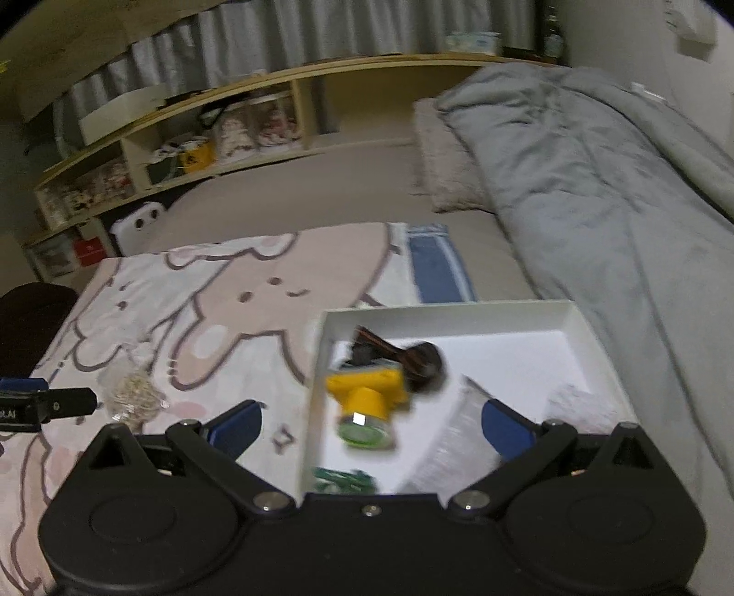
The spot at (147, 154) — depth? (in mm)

1035 mm

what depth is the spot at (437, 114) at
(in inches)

29.4 in

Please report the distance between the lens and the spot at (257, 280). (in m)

0.541 m

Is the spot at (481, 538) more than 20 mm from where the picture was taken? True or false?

true

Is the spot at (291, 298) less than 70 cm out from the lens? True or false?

true

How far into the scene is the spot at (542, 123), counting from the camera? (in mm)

556 mm

